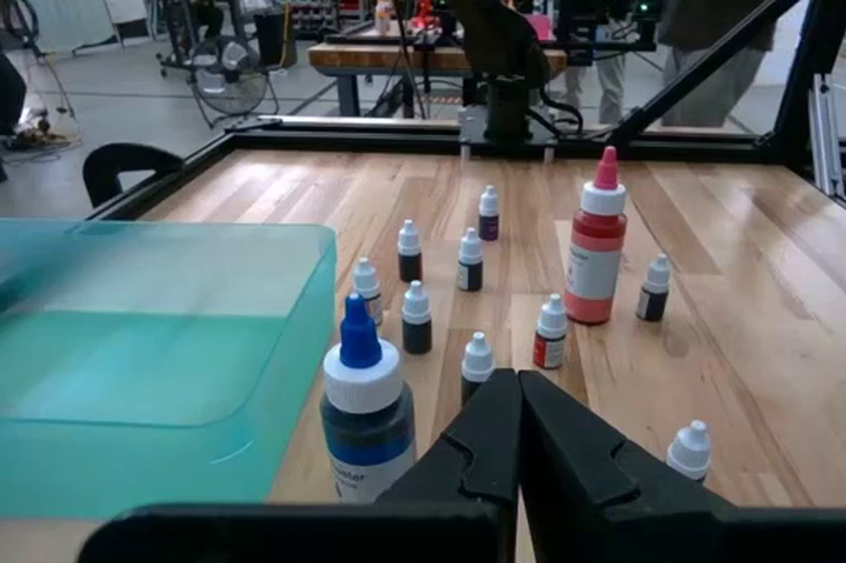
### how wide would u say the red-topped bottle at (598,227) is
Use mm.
32 mm

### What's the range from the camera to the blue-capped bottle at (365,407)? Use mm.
184 mm

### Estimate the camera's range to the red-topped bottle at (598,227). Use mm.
344 mm

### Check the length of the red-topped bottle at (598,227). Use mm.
119 mm

